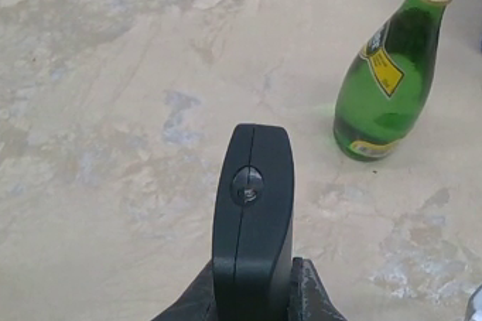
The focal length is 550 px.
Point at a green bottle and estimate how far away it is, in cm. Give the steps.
Position in the image: (386, 86)
Opposite edges: (366, 43), (432, 76)
Size in pixels = sqrt((432 - 366)^2 + (76 - 43)^2) = 74 px
Physical size ≈ 5.4 cm
Depth = focal length * physical size / size in pixels = 550 * 5.4 / 74 = 40.1 cm
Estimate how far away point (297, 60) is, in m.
0.536
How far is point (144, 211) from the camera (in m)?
0.434
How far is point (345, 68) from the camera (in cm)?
53.9
